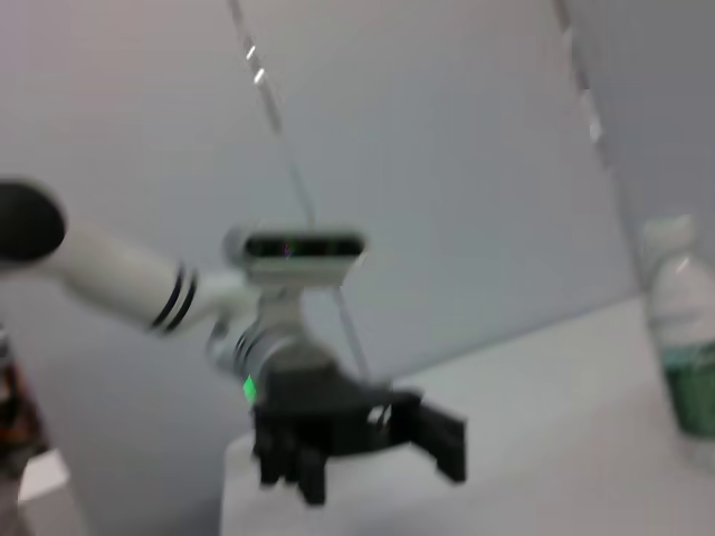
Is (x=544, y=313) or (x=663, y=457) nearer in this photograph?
(x=663, y=457)

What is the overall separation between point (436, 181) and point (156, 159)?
13.74 inches

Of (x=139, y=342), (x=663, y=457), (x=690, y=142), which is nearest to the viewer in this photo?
(x=663, y=457)

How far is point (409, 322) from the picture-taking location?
35.11 inches

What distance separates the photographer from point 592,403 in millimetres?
633

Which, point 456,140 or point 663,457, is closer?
point 663,457

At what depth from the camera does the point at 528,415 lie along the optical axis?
0.647 m

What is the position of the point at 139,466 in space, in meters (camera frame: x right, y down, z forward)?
(-0.282, 0.246, 0.852)

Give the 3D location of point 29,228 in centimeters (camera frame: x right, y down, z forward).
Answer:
(-21.5, -2.7, 43.8)

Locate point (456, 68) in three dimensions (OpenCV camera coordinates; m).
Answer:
(0.117, -0.258, 0.869)

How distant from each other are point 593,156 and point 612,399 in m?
0.394

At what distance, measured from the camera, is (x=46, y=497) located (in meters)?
1.509

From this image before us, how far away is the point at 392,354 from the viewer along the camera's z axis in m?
0.893

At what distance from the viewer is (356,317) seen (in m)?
0.881

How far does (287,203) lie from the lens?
2.796 ft

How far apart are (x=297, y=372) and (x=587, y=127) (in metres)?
0.627

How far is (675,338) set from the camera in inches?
17.53

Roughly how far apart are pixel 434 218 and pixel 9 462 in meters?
3.988

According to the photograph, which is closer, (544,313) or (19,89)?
(19,89)

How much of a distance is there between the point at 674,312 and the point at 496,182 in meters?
0.469

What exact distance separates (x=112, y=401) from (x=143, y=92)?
1.239 ft

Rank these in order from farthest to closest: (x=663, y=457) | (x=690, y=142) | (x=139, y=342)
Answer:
(x=139, y=342) → (x=690, y=142) → (x=663, y=457)

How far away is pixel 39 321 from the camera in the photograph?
81.2cm
